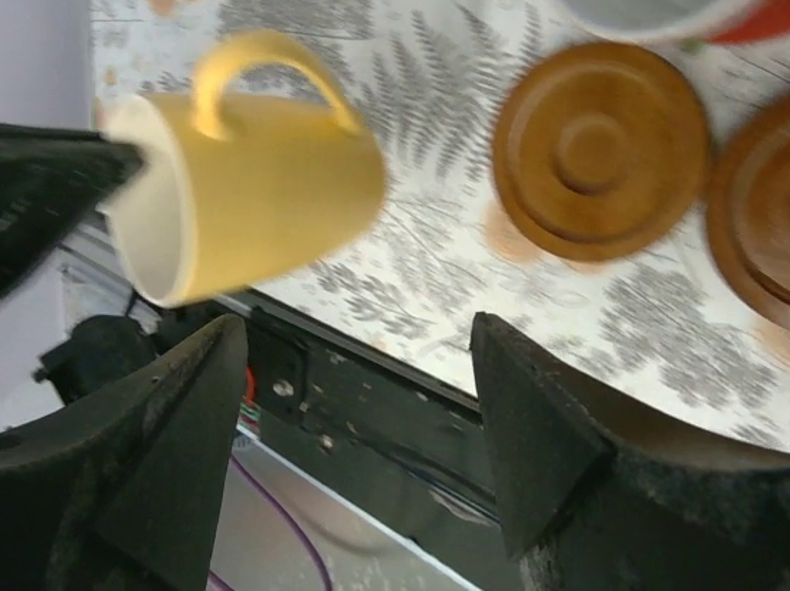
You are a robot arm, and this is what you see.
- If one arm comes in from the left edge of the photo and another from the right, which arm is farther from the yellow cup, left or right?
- Right.
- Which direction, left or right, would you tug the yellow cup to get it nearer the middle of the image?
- Right.
